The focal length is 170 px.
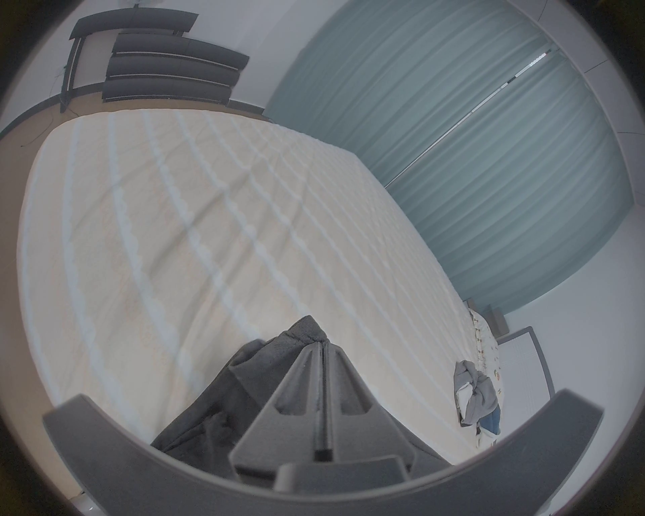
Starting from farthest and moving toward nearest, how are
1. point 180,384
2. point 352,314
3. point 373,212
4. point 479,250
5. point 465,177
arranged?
point 479,250
point 465,177
point 373,212
point 352,314
point 180,384

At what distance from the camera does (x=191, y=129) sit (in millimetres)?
263

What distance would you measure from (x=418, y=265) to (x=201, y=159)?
79.9 cm

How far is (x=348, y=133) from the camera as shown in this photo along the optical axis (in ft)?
4.527

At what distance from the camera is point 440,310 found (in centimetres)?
61.9

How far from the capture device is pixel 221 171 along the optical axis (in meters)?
0.271

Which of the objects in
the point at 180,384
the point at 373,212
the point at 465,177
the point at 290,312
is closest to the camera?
the point at 180,384

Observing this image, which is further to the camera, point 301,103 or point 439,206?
point 301,103

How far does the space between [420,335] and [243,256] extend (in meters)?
0.469

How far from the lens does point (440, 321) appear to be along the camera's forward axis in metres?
0.566

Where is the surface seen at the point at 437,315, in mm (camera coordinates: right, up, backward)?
(435, -219, -568)

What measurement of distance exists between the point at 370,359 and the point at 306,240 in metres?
0.240

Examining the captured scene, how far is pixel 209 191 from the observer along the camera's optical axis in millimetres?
233

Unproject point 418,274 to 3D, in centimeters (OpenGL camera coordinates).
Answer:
(38.4, -6.6, -63.7)

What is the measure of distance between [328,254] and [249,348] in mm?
223

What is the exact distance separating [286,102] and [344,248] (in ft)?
7.085

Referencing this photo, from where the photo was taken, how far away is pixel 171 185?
192mm

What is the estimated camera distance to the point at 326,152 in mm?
716

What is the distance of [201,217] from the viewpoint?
20.5 cm

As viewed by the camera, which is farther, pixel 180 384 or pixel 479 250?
pixel 479 250

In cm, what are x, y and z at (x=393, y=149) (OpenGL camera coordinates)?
(60.0, 90.6, -125.0)

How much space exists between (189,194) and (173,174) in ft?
0.170

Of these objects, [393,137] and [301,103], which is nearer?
[393,137]
